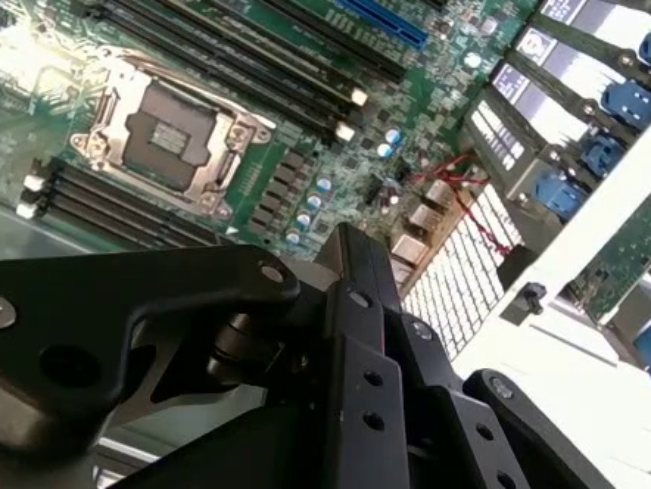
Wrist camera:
Give me the range from the camera to point (x=442, y=282). Measure in cm. Round it. Tell me briefly. Answer: Roughly 30 cm.
closer one? point (x=267, y=432) / point (x=625, y=11)
Tell me briefly. Answer: That would be point (x=267, y=432).
How much distance separates the camera from point (x=318, y=198), in cm? Round it. Tell me briefly. Answer: Its depth is about 35 cm.
